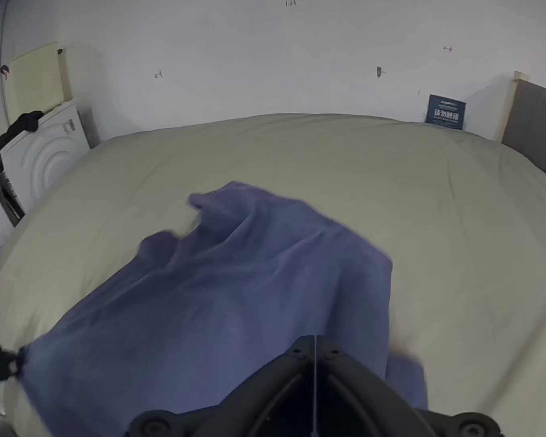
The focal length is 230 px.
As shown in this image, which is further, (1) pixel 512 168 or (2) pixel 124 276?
(1) pixel 512 168

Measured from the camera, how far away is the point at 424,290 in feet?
0.659

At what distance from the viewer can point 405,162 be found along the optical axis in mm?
427

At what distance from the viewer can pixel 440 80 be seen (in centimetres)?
62.2

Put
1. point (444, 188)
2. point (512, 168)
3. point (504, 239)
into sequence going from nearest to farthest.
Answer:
point (504, 239) < point (444, 188) < point (512, 168)

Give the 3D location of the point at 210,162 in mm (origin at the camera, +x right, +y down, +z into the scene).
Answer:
(-150, -133, 522)

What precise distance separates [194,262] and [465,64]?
1.098 meters

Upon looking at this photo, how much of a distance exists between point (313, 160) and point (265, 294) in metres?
0.331

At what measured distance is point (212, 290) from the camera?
0.228 m

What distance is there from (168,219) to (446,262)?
1.370 ft

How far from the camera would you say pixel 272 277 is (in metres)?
0.224

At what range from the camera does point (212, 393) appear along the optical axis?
6.11 inches

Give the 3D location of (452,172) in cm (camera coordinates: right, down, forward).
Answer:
(37.9, -11.1, 38.0)

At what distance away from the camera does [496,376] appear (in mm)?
105

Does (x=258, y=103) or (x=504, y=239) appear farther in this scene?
(x=258, y=103)

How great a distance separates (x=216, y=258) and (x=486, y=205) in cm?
45.3

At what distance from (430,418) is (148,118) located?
4.462 feet

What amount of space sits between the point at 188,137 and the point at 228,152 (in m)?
0.285

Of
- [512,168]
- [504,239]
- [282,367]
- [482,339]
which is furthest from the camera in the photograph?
[512,168]

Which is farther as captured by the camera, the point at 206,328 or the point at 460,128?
the point at 460,128

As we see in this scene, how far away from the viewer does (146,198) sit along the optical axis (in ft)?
1.434

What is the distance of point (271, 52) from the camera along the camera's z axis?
0.749m

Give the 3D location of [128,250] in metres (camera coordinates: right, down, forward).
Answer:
(-0.232, 0.045, 0.319)
